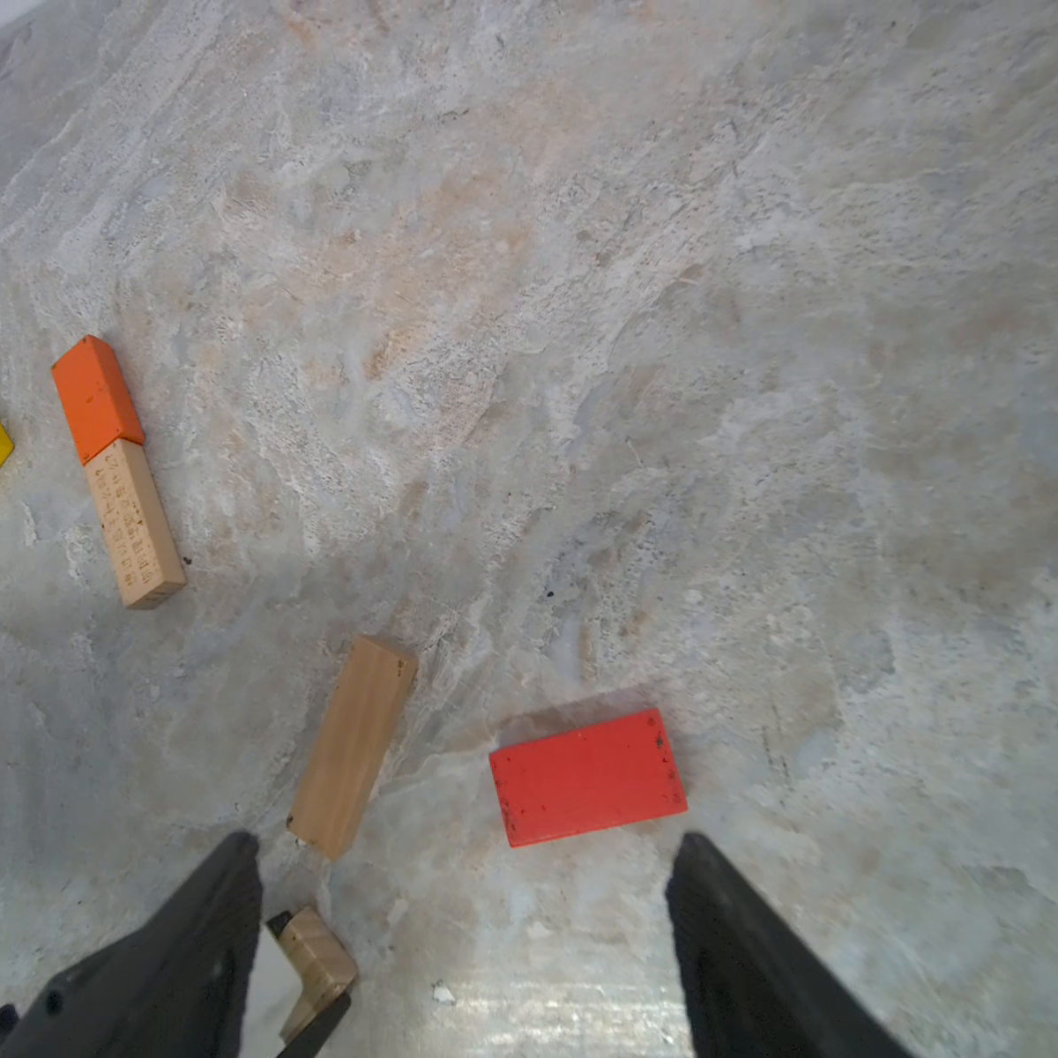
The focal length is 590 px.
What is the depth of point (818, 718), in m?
0.19
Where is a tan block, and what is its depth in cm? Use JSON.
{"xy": [147, 563], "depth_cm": 27.2}
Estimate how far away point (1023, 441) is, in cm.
18.8
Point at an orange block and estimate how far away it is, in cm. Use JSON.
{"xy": [100, 413], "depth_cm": 29.6}
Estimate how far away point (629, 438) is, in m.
0.23
